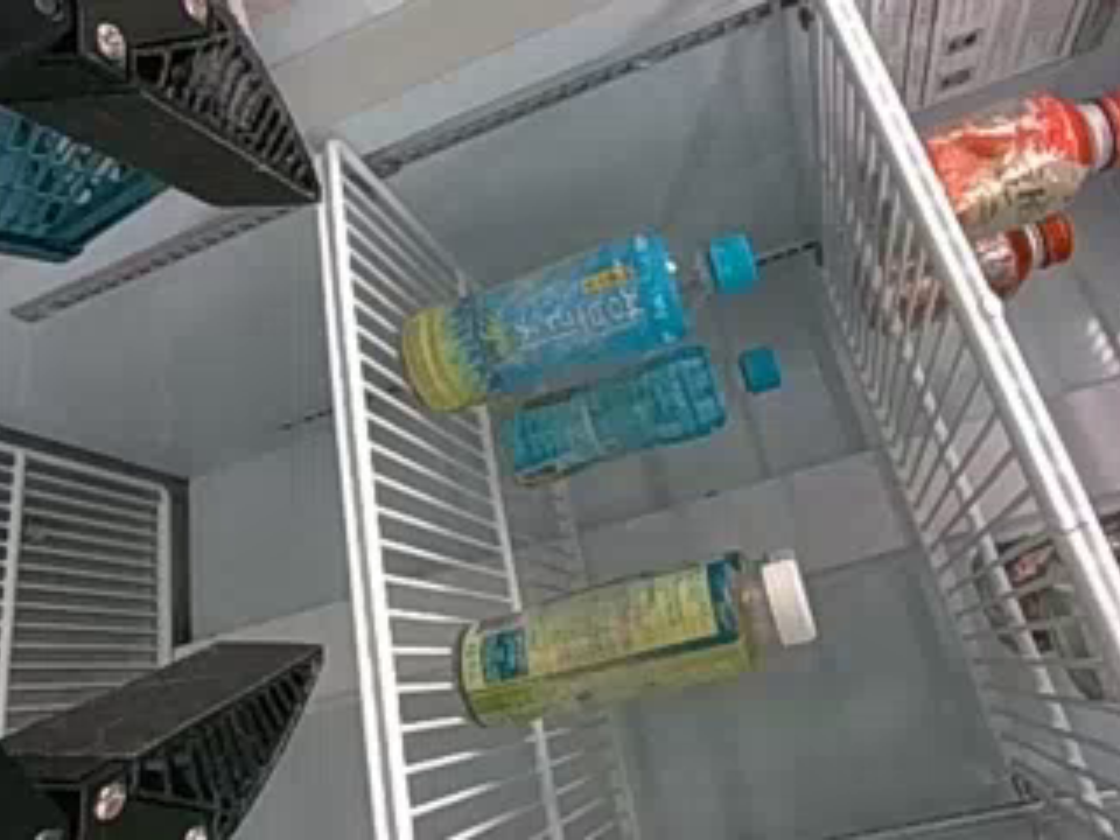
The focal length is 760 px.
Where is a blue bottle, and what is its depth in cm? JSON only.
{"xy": [540, 334], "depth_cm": 42.4}
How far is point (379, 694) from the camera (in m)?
0.327
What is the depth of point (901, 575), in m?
0.614
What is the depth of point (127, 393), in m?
0.668
